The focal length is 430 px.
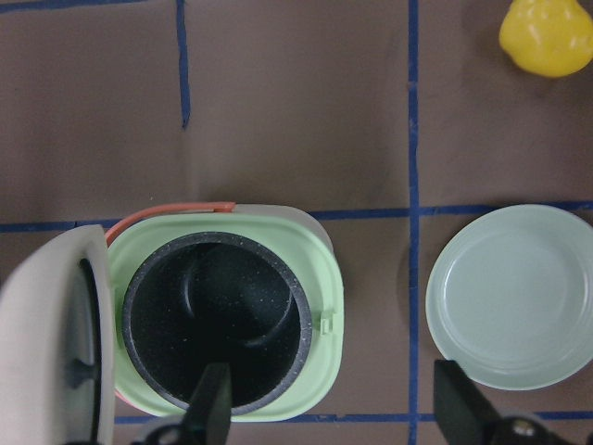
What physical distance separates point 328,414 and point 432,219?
0.257 m

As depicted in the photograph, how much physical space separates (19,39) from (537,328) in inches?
25.62

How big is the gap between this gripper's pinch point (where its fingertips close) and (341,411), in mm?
379

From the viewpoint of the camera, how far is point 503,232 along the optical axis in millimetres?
454

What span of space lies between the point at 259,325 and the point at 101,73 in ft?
1.055

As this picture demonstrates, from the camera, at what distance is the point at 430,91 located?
17.75 inches

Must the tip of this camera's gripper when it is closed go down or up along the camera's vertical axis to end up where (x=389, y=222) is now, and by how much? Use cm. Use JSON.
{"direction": "up", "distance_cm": 5.7}

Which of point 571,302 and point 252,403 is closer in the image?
point 252,403

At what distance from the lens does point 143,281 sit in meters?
0.317

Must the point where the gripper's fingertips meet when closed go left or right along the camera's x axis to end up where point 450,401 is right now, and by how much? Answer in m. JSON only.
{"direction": "right", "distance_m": 0.033}

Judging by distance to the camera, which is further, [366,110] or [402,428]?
[402,428]

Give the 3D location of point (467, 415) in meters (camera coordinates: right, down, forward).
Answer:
(0.044, 0.053, 0.115)

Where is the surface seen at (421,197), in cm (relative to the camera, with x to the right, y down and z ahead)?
(12.9, -2.4, 46.5)

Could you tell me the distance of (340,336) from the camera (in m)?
0.318

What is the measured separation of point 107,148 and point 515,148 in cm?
44.4

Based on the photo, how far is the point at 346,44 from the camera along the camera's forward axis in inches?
17.70

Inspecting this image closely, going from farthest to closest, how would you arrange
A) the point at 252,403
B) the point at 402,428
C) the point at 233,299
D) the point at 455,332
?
the point at 402,428 → the point at 455,332 → the point at 233,299 → the point at 252,403

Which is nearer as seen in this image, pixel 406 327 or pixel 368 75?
pixel 368 75

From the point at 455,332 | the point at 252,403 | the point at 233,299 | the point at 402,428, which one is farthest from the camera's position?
the point at 402,428

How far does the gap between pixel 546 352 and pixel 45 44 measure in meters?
0.645

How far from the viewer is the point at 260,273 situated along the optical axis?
1.427 feet

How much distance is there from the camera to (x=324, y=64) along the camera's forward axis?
45.3 cm

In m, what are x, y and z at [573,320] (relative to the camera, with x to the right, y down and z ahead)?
(0.295, 0.110, 0.465)

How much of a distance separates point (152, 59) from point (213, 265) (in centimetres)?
23.2

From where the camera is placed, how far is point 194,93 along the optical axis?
1.523 feet

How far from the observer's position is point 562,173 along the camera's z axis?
0.454 meters

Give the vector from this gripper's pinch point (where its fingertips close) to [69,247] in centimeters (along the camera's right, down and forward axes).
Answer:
(-15.8, -4.3, 11.2)
